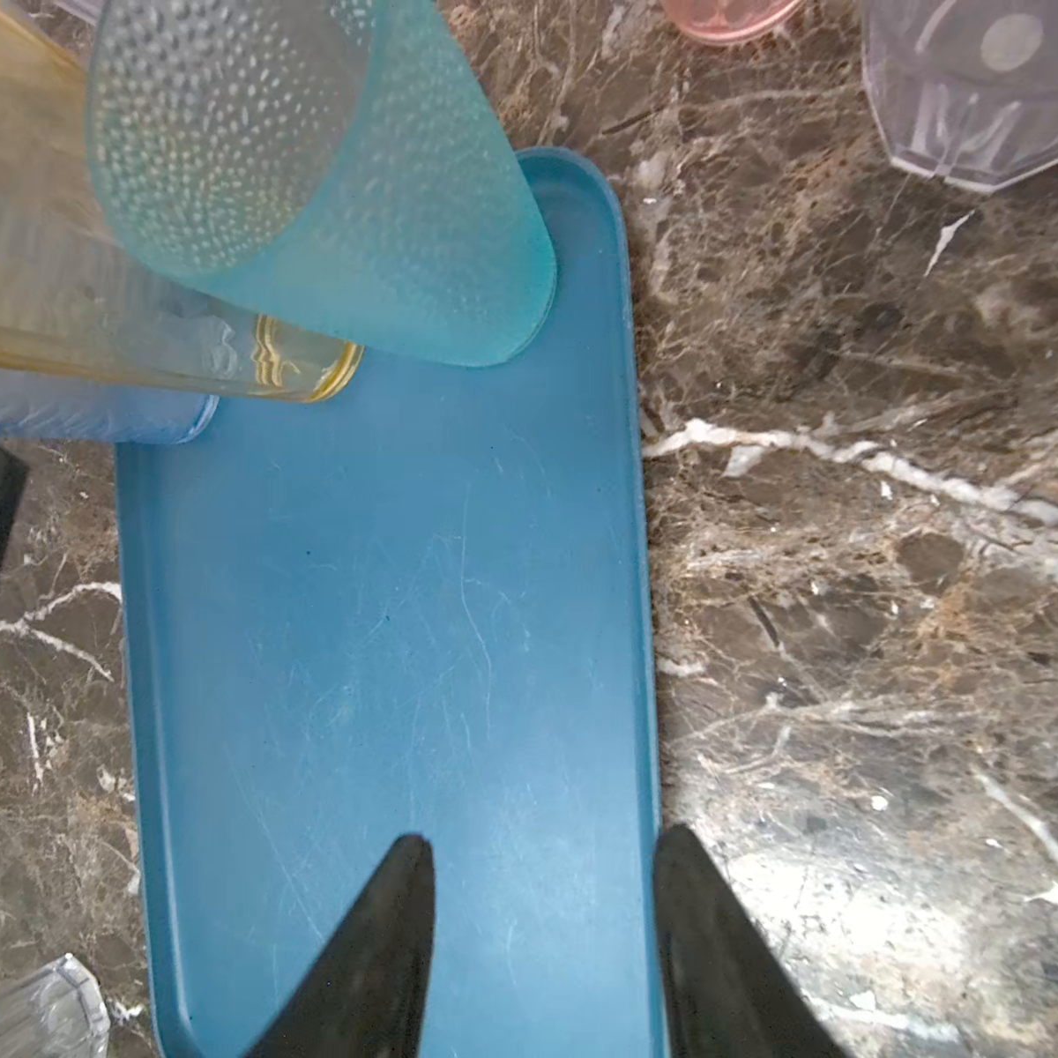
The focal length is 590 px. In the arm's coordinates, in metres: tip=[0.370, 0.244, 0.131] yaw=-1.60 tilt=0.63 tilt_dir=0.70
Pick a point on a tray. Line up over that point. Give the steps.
Tray: pixel (390, 604)
Going straight down, the gripper lands at: (689, 678)
Gap right in the picture ≈ -0.119 m
Gap up in the picture ≈ 0.018 m
Picture right, in the arm's axes = (cos(yaw), sin(yaw)) = (cos(-1.60), sin(-1.60)) = (-0.029, -1.000)
Picture up, in the arm's axes = (-sin(yaw), cos(yaw)) = (1.000, -0.029)
Move = gap right * picture right + gap up * picture up = -0.119 * (-0.029, -1.000) + 0.018 * (1.000, -0.029) = (0.021, 0.118) m
Target = tip + move = (0.370, 0.244) + (0.021, 0.118) = (0.391, 0.362) m
Length of the move = sqrt(0.021^2 + 0.118^2) = 0.120 m
Lined up already (within 0.02 m)? 0.120 >= 0.02, so no
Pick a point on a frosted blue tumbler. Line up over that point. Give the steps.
Frosted blue tumbler: pixel (308, 178)
Going straight down, the gripper lands at: (689, 678)
Gap right in the picture ≈ -0.045 m
Gap up in the picture ≈ 0.111 m
Picture right, in the arm's axes = (cos(yaw), sin(yaw)) = (cos(-1.60), sin(-1.60)) = (-0.029, -1.000)
Picture up, in the arm's axes = (-sin(yaw), cos(yaw)) = (1.000, -0.029)
Move = gap right * picture right + gap up * picture up = -0.045 * (-0.029, -1.000) + 0.111 * (1.000, -0.029) = (0.112, 0.042) m
Target = tip + move = (0.370, 0.244) + (0.112, 0.042) = (0.482, 0.286) m
Length of the move = sqrt(0.112^2 + 0.042^2) = 0.120 m
Lined up already (within 0.02 m)? 0.120 >= 0.02, so no
